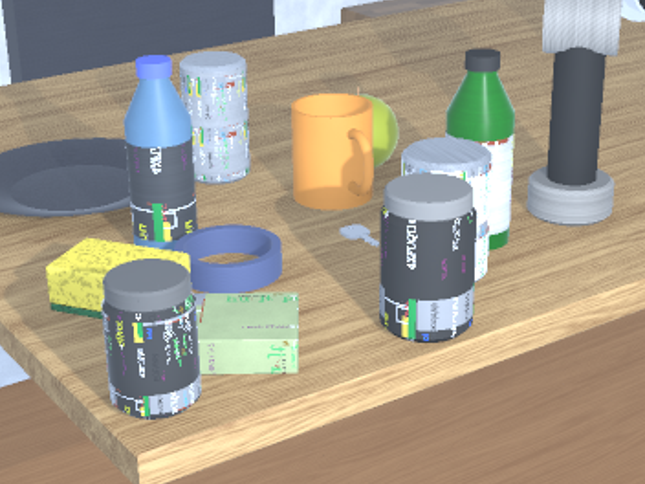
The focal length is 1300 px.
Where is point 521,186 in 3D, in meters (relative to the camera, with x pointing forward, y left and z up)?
(1.300, -0.198, 0.056)

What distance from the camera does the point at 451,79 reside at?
1643mm

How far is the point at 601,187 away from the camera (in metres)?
1.197

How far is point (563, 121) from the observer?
3.877ft

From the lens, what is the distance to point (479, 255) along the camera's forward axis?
3.546 feet

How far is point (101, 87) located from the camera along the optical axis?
163.8cm

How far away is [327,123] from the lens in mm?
1215

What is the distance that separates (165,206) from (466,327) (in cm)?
29.7

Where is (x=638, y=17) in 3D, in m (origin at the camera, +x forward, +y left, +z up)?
(1.446, -0.348, 0.247)

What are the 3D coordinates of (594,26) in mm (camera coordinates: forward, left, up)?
(1133, -235, 186)

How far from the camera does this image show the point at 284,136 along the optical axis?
1451mm

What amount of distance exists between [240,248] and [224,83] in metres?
0.200

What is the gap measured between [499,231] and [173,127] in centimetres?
30.0

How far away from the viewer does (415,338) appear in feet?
3.248

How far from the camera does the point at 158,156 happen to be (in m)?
1.116
